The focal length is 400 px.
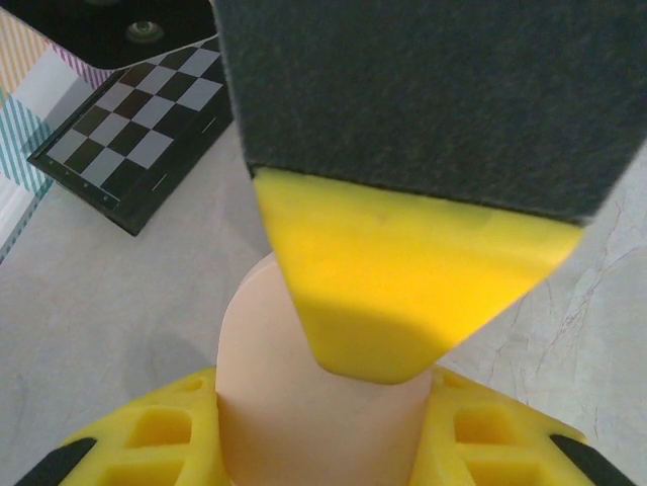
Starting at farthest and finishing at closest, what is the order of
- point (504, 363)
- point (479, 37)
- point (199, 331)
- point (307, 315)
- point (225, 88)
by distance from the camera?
1. point (225, 88)
2. point (199, 331)
3. point (504, 363)
4. point (307, 315)
5. point (479, 37)

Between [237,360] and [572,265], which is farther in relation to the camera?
[572,265]

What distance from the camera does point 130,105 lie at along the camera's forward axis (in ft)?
1.473

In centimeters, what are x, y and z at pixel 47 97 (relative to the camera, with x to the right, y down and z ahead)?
(-35.1, -19.0, 50.9)

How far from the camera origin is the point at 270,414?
71 mm

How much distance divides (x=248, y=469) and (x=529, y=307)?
0.801 ft

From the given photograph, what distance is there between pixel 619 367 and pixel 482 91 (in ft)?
0.888

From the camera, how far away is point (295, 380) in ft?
0.227

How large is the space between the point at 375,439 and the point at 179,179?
397 mm

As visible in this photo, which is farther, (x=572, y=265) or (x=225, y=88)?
(x=225, y=88)

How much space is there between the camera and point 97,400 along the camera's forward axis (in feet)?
1.072

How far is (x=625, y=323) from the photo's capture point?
0.243m

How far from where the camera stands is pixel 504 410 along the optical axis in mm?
66

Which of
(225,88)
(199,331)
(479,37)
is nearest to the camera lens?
(479,37)

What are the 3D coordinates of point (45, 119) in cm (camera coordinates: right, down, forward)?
(-35.3, -16.1, 51.0)

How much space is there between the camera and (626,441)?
0.710 feet

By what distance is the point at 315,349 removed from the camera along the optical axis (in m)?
0.062

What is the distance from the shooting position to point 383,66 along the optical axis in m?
0.036

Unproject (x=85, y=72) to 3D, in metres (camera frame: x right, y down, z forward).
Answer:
(-0.329, -0.243, 0.556)

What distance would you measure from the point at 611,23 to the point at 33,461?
16.81 inches

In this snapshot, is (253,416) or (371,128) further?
(253,416)

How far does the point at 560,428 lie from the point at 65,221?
1.682 ft

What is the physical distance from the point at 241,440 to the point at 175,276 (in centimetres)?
31.4
